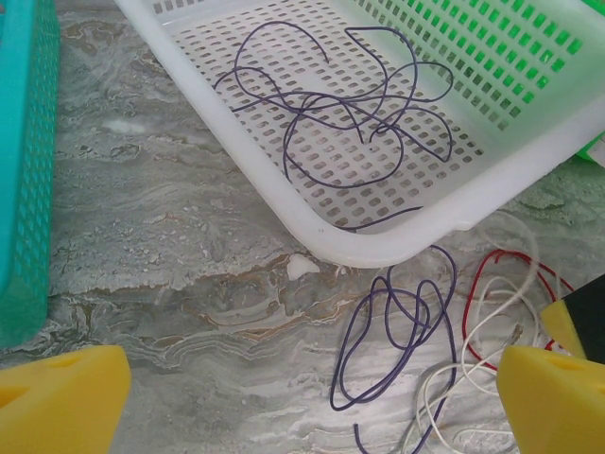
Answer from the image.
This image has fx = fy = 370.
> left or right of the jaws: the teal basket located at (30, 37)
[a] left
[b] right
[a] left
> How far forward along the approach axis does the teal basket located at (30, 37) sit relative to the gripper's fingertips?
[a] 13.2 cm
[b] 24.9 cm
[a] 13.2 cm
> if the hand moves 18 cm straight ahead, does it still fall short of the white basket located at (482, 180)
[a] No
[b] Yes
[a] No
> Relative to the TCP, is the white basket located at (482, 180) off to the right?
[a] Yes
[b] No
[a] Yes
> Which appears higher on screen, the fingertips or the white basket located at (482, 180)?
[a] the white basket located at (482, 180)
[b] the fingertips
[a] the white basket located at (482, 180)
